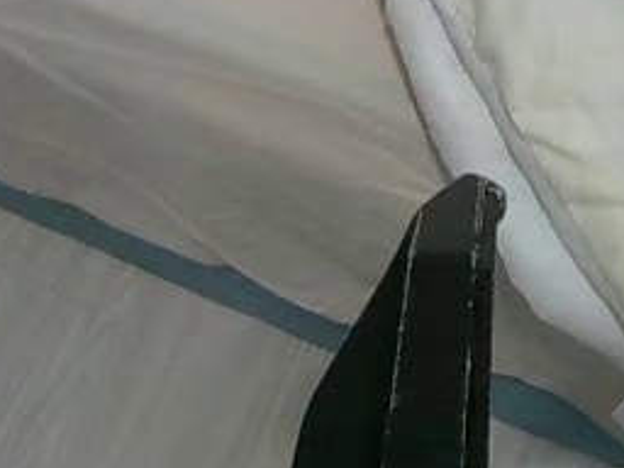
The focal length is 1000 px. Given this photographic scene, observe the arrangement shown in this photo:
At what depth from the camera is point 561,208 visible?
0.31 metres

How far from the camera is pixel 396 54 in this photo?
35.8cm

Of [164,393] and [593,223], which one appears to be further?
[164,393]

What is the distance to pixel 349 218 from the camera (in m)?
0.41

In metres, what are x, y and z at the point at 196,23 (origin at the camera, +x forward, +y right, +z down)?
(0.390, -0.044, -0.081)

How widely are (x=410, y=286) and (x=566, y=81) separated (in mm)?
231

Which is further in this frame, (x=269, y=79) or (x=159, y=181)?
(x=159, y=181)

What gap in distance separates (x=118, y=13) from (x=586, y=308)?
21.7cm

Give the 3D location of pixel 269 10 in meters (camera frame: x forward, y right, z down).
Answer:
(0.382, -0.016, -0.085)

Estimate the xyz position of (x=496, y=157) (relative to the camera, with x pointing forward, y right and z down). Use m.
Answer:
(0.320, 0.059, -0.025)

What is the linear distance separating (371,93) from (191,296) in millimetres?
516

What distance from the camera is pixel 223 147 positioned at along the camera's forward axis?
0.41 metres

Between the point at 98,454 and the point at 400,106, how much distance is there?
546 mm

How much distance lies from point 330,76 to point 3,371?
575 millimetres

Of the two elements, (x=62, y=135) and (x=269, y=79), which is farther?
(x=62, y=135)

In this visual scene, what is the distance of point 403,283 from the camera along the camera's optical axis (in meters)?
0.09

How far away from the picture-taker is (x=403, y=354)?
0.08m

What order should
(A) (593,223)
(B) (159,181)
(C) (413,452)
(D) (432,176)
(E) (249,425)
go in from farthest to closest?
(E) (249,425) → (B) (159,181) → (D) (432,176) → (A) (593,223) → (C) (413,452)

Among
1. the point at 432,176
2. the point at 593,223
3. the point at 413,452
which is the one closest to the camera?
the point at 413,452

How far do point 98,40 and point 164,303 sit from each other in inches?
18.13

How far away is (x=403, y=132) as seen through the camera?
35.5cm

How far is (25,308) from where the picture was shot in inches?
34.62

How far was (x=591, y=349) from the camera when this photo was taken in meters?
0.32
